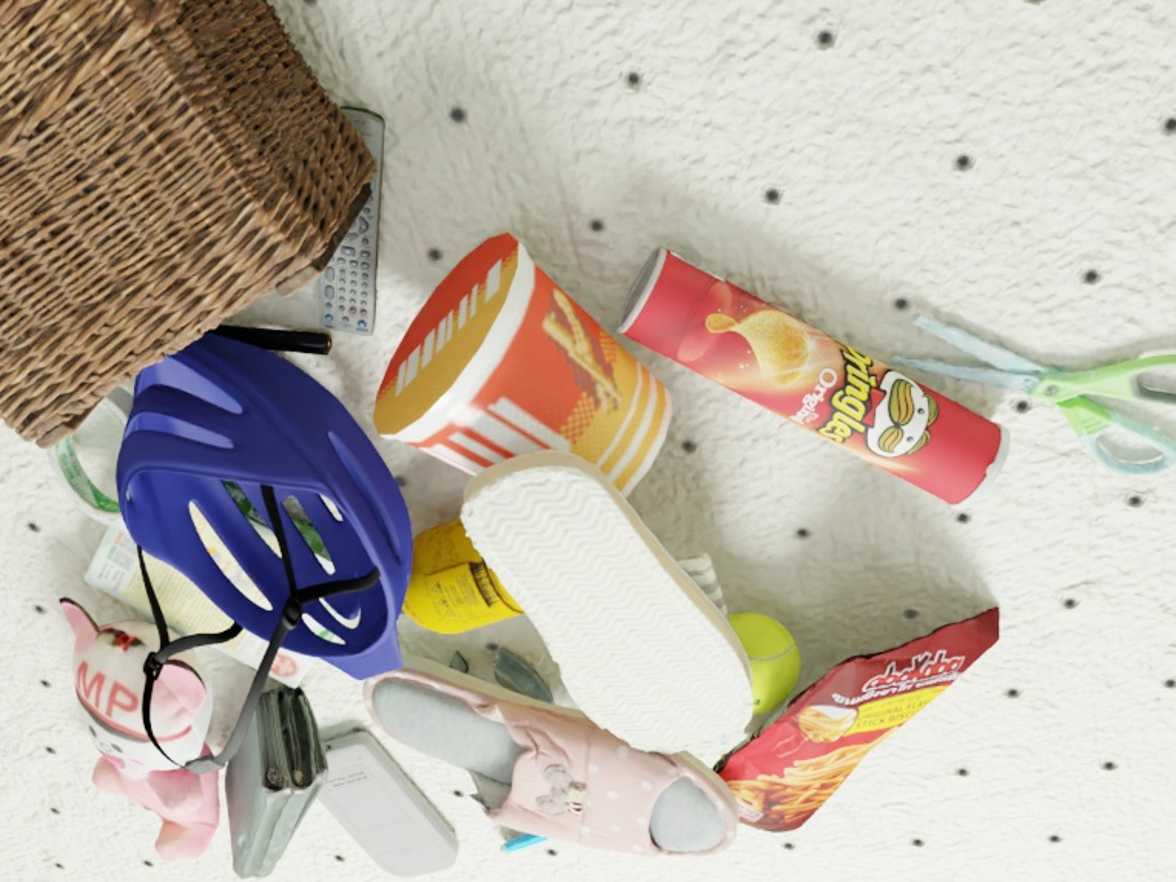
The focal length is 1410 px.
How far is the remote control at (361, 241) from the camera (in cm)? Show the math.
Edges: (358, 107), (345, 332)
Actual size across the line of sight ~ 12.4 cm
Size in pixels = sqrt((358 - 345)**2 + (332 - 107)**2) = 225 px
Depth = focal length * actual size / size in pixels = 1410 * 12.4 / 225 = 77.7 cm
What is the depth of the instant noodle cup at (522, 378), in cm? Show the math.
Edges: (429, 295), (628, 493)
Actual size across the line of sight ~ 15.2 cm
Size in pixels = sqrt((628 - 429)**2 + (493 - 295)**2) = 281 px
Depth = focal length * actual size / size in pixels = 1410 * 15.2 / 281 = 76.3 cm
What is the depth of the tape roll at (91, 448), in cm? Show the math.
Edges: (122, 387), (113, 525)
Actual size across the line of sight ~ 8.7 cm
Size in pixels = sqrt((122 - 113)**2 + (525 - 387)**2) = 138 px
Depth = focal length * actual size / size in pixels = 1410 * 8.7 / 138 = 88.9 cm
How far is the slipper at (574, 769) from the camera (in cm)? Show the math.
Edges: (366, 701), (737, 828)
Actual size across the line of sight ~ 26.2 cm
Size in pixels = sqrt((737 - 366)**2 + (828 - 701)**2) = 392 px
Depth = focal length * actual size / size in pixels = 1410 * 26.2 / 392 = 94.2 cm
